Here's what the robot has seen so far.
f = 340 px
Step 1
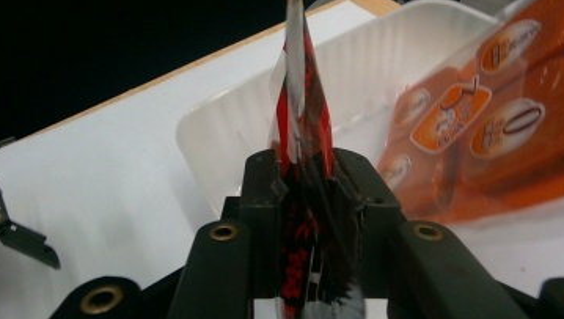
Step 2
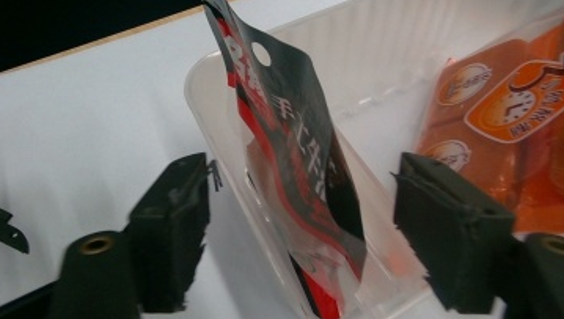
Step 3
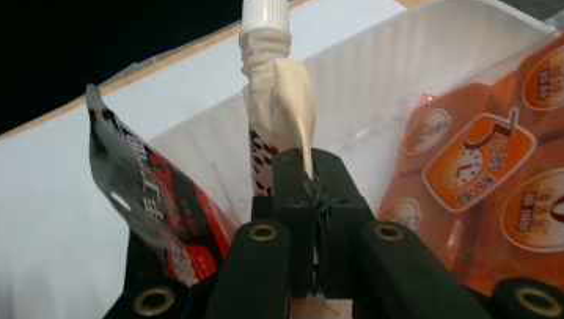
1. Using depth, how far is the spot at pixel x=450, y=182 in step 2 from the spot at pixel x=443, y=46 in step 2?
distance from the spot at pixel x=450, y=182 in step 2 to the spot at pixel x=443, y=46 in step 2 is roughly 0.231 meters
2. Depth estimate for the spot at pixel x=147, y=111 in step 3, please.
The camera sees the spot at pixel x=147, y=111 in step 3 at a depth of 0.328 meters.
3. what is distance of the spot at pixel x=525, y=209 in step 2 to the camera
The range from the camera to the spot at pixel x=525, y=209 in step 2 is 0.156 meters.
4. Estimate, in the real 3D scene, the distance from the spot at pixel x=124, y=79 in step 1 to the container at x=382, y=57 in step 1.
As the crow flies, the spot at pixel x=124, y=79 in step 1 to the container at x=382, y=57 in step 1 is 0.918 meters.
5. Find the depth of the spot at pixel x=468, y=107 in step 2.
Relative to the camera, the spot at pixel x=468, y=107 in step 2 sits at a depth of 0.210 meters.
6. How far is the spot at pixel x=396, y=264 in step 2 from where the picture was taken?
The camera sees the spot at pixel x=396, y=264 in step 2 at a depth of 0.203 meters.
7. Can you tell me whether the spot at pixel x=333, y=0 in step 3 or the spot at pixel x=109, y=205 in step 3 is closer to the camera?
Between the spot at pixel x=333, y=0 in step 3 and the spot at pixel x=109, y=205 in step 3, the lens is nearest to the spot at pixel x=109, y=205 in step 3.
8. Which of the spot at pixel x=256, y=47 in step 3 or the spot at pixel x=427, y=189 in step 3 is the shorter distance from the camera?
Of the spot at pixel x=256, y=47 in step 3 and the spot at pixel x=427, y=189 in step 3, the shallower in depth is the spot at pixel x=256, y=47 in step 3.
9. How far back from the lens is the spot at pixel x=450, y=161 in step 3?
Seen from the camera, the spot at pixel x=450, y=161 in step 3 lies at a depth of 0.187 meters.
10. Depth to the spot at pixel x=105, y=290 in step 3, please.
The estimated depth of the spot at pixel x=105, y=290 in step 3 from the camera is 0.237 meters.
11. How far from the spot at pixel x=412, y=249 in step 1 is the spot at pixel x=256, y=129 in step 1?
The straight-line distance between the spot at pixel x=256, y=129 in step 1 and the spot at pixel x=412, y=249 in step 1 is 0.204 meters.
